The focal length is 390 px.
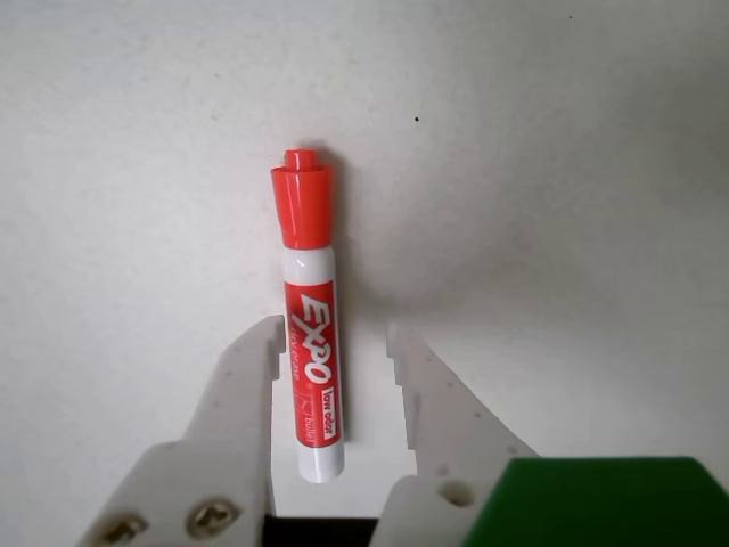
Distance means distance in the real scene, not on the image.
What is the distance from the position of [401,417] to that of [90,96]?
0.167 meters

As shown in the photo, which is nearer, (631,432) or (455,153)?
(455,153)

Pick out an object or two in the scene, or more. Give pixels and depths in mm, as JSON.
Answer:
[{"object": "red marker", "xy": [310, 331], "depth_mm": 140}]

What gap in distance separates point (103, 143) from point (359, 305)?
0.101 metres

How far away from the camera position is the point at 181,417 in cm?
17.2

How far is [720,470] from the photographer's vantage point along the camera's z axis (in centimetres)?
21.9

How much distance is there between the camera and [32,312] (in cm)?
14.3

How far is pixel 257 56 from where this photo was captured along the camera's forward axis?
0.119 m

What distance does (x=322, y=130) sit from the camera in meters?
0.129

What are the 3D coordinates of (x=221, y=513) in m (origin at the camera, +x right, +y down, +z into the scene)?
(-0.022, 0.037, 0.062)

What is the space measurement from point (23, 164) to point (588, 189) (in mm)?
193

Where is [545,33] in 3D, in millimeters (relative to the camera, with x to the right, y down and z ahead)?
(58, -78, 126)

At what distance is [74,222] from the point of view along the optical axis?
132 mm

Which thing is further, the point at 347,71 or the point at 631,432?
the point at 631,432

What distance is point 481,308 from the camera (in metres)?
0.163

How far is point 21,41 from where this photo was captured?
0.110 metres

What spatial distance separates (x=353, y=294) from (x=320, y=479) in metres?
0.079
